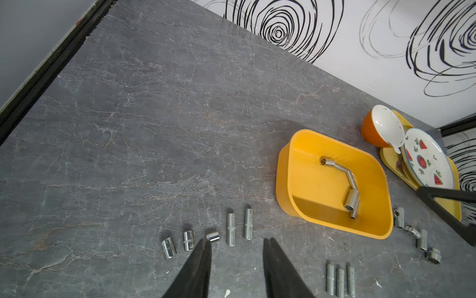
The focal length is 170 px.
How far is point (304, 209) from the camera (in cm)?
34.7
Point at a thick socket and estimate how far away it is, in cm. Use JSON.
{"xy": [167, 244], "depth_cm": 24.6}
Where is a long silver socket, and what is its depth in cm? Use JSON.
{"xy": [232, 219], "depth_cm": 28.8}
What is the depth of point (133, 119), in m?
0.300
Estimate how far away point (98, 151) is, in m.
0.268
